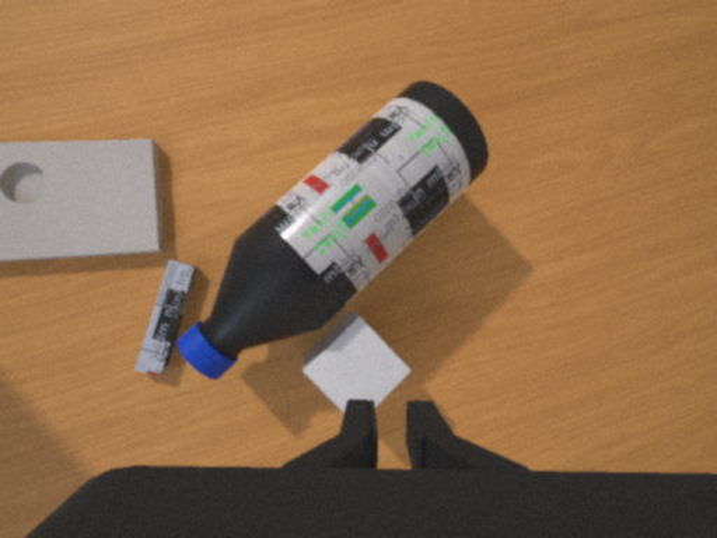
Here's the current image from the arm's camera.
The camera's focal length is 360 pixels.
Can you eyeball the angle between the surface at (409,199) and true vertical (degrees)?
64
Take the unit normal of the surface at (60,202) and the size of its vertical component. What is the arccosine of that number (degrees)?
0
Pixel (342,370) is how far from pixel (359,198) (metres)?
0.092
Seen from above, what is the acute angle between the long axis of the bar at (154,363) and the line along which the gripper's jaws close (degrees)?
76
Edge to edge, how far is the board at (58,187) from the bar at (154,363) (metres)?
0.008
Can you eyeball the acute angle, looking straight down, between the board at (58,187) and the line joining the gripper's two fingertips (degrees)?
6
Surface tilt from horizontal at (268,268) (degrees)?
13
